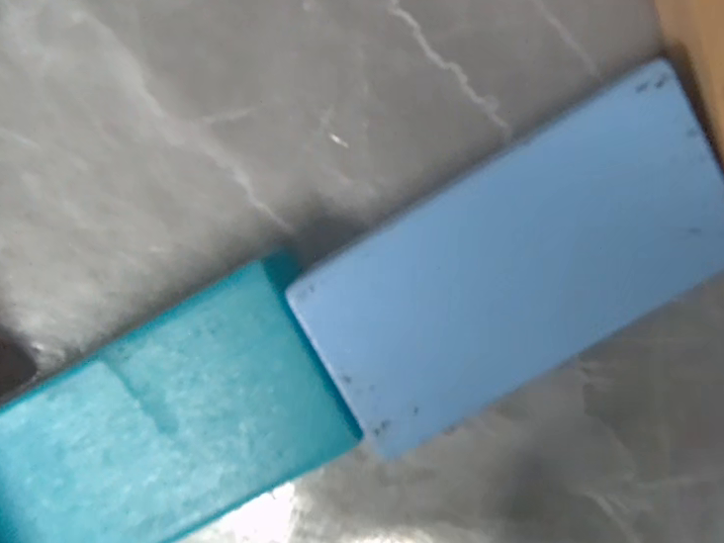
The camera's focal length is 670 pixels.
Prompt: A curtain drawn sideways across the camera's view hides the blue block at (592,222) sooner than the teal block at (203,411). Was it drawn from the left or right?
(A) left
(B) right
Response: B

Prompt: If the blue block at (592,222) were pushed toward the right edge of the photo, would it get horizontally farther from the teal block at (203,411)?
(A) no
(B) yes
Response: B

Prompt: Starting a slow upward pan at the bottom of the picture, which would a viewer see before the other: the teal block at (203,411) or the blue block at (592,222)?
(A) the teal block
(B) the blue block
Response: A

